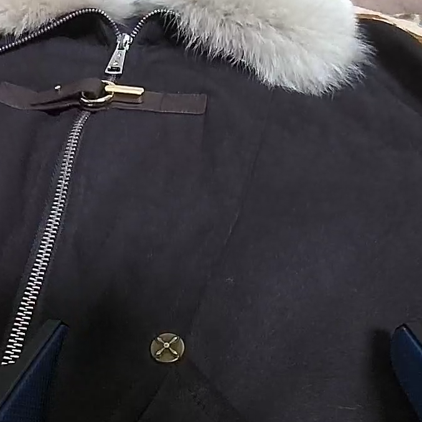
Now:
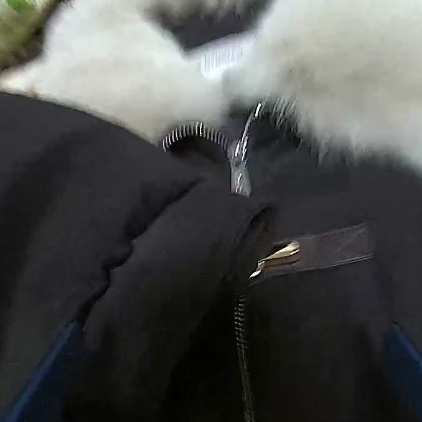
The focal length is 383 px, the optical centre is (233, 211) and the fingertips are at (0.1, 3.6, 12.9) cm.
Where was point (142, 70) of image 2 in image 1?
out of view
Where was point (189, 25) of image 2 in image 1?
out of view
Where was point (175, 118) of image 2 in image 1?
[88, 1]
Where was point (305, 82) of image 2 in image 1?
out of view
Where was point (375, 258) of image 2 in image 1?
[205, 115]
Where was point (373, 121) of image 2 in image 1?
[238, 34]
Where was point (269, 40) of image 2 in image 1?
out of view
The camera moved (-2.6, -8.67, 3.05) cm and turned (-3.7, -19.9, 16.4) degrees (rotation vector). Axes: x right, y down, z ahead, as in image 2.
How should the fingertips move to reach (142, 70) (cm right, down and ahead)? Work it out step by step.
Match in image 1: out of view, so can't triangulate
Estimated depth ≈ 22.6 cm
Right of the camera ≈ -5.8 cm
Down from the camera ≈ -8.9 cm
Offset = (right, down, depth) − fingertips = (-5.8, -8.9, 22.6) − (0.1, 3.6, 12.9) = (-5.9, -12.5, 9.7) cm
Would the fingertips close on that exact spot? no
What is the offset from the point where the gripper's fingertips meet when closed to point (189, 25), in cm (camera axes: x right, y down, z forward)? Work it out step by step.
Match in image 1: out of view, so can't triangulate
Estimated depth ≈ 28.1 cm
Right of the camera ≈ -3.6 cm
Down from the camera ≈ -15.0 cm
Offset = (right, down, depth) − fingertips = (-3.6, -15.0, 28.1) − (0.1, 3.6, 12.9) = (-3.7, -18.6, 15.2) cm
Would the fingertips close on that exact spot? no
